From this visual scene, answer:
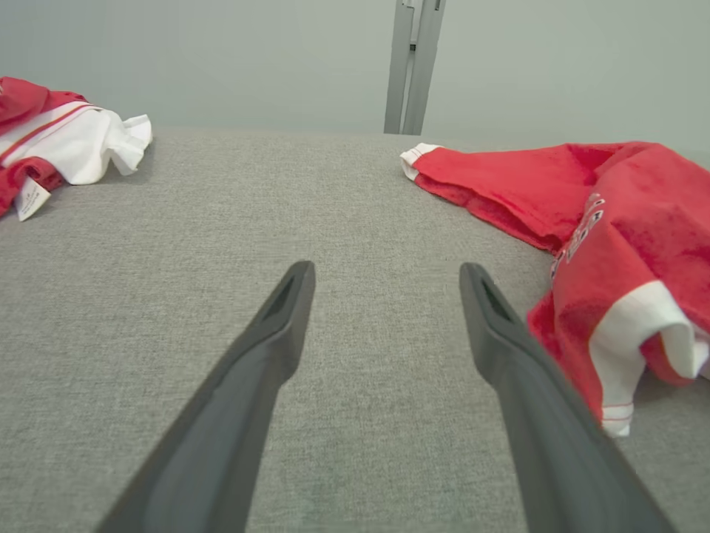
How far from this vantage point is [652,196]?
0.558 ft

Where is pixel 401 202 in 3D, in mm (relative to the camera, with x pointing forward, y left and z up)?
(283, -37, 51)

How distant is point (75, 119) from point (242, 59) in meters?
0.38

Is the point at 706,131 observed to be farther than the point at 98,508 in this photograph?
Yes

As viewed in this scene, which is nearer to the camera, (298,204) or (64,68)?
(298,204)

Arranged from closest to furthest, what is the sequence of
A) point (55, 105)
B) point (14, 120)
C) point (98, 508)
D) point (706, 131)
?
point (98, 508), point (14, 120), point (55, 105), point (706, 131)

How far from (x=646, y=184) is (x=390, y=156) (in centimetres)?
21.7

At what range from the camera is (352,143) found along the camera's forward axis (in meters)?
0.38

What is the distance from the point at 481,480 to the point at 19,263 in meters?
0.28

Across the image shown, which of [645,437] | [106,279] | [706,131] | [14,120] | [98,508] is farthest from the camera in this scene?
[706,131]

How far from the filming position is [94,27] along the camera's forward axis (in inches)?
22.37

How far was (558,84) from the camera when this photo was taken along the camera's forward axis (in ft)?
2.19

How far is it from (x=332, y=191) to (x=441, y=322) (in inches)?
5.70

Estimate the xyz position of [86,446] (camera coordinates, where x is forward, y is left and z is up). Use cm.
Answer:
(15.0, 10.9, -7.3)

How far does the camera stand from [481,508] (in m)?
0.14

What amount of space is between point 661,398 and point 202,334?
0.773 ft

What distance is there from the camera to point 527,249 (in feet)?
0.81

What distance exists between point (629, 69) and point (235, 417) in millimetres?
914

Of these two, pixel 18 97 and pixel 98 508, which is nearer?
pixel 98 508

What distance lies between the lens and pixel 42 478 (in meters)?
0.14

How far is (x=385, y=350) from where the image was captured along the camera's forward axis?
0.18 metres

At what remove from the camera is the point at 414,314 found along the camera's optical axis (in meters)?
0.20

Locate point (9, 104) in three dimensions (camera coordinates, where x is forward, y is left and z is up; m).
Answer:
(0.255, 0.245, 0.115)
